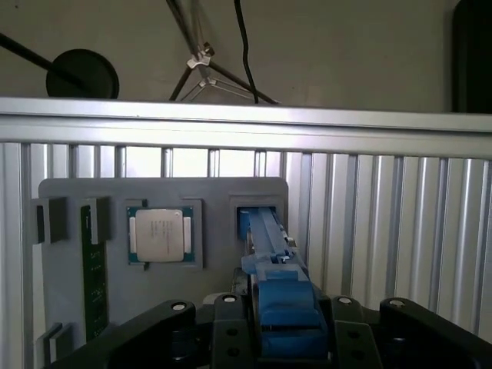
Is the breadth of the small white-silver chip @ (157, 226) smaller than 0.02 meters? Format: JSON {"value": false}
